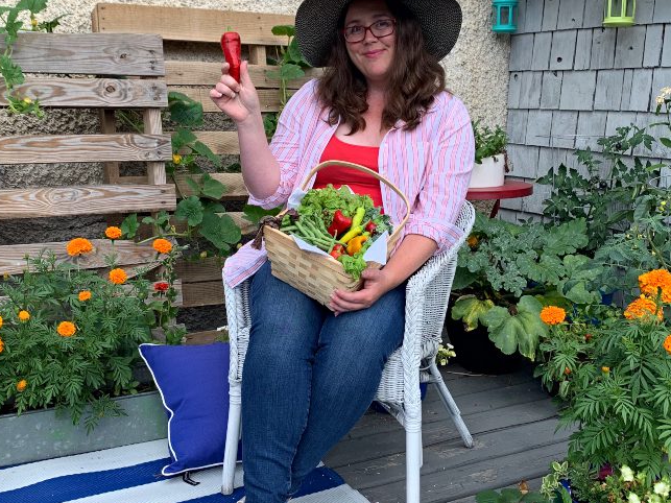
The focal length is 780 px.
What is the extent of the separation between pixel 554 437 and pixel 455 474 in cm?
43

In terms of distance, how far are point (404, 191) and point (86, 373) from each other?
1.09m

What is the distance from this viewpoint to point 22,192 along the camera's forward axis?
2564mm

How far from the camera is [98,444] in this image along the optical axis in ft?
8.18

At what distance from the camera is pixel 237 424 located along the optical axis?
221cm

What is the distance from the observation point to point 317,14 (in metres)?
2.33

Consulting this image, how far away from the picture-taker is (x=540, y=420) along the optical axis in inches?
106

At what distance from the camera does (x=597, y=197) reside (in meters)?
3.16

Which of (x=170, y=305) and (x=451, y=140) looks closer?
(x=451, y=140)

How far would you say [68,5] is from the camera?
2.88 metres

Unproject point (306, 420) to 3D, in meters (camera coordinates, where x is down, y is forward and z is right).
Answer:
(0.40, 1.87, -0.07)

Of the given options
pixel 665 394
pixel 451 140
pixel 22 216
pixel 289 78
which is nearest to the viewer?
pixel 665 394

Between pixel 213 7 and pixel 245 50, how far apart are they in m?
0.21

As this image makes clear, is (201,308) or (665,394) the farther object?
(201,308)

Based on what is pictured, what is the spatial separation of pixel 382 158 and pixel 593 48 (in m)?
1.66

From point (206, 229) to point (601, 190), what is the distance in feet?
5.46

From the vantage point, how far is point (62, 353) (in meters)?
2.37

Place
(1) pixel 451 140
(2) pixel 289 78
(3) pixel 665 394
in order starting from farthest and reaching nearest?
(2) pixel 289 78
(1) pixel 451 140
(3) pixel 665 394

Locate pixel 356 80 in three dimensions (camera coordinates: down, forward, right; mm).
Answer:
(-514, 2339, 63)

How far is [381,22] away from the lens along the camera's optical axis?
223cm

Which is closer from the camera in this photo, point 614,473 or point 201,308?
point 614,473

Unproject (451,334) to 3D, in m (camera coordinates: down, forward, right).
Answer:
(0.34, 3.20, 0.48)

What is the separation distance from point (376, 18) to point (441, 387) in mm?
1143
